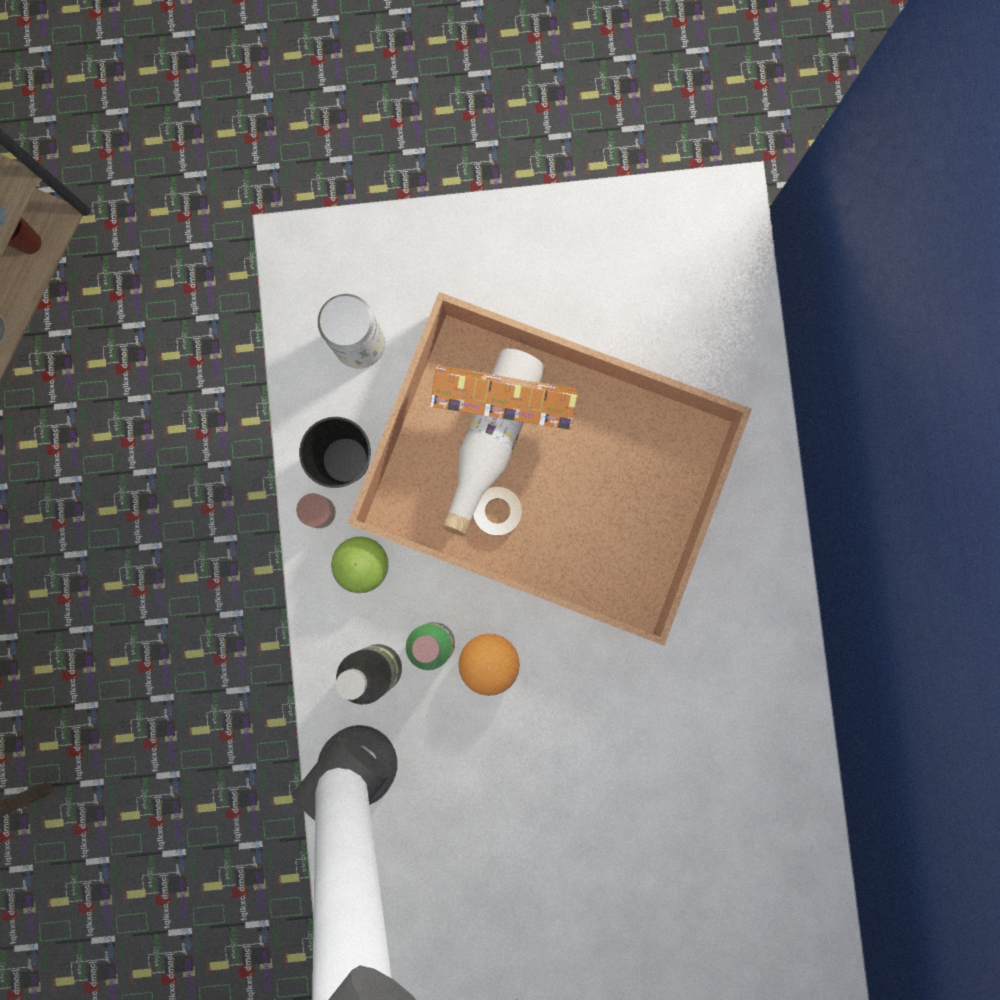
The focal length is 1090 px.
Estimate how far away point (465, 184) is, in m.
2.304
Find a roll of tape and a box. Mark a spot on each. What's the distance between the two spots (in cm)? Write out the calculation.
Roll of tape: at (509, 522), depth ~ 134.2 cm
Box: at (503, 397), depth ~ 127.1 cm
Difference across the image ~ 14.7 cm
Depth difference = 134.2 - 127.1 = 7.1 cm
Distance = sqrt(difference across the image**2 + depth difference**2) = sqrt(14.7**2 + 7.1**2) = 16.3 cm
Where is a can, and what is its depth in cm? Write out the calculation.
Pixel: (351, 331)
Edge pixels: (330, 347), (373, 315)
Span in pixels = sqrt((373 - 330)**2 + (347 - 315)**2) = 54 px
True span ~ 6.3 cm
Distance from the camera = focal length * true span / span in pixels = 1090 * 6.3 / 54 = 127.2 cm
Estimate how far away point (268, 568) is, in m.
2.244
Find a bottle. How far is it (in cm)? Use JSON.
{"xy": [488, 445], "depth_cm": 128.6}
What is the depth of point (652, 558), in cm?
135.5
